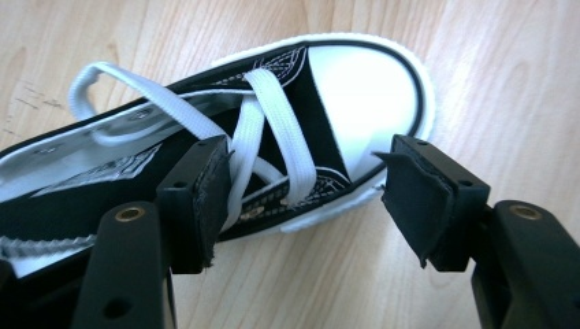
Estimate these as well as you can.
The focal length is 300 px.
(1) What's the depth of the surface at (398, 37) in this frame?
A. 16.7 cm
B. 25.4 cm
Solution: A
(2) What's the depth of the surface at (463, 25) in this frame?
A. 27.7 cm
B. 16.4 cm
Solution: B
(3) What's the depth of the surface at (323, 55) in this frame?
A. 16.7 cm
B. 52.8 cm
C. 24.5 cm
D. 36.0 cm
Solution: A
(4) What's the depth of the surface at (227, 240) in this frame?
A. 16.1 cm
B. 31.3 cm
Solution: A
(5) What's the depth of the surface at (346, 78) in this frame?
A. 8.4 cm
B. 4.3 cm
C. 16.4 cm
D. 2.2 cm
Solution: C
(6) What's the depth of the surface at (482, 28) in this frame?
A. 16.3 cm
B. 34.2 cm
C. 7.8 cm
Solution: A
